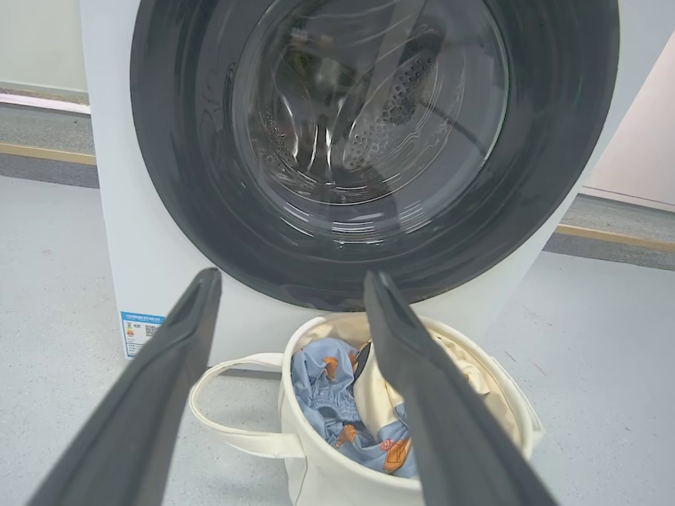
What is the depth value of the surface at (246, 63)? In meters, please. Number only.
0.356
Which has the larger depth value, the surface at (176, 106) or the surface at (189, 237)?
surface at (189, 237)
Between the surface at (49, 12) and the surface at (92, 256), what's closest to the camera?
surface at (92, 256)
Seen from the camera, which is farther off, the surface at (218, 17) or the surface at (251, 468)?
surface at (251, 468)
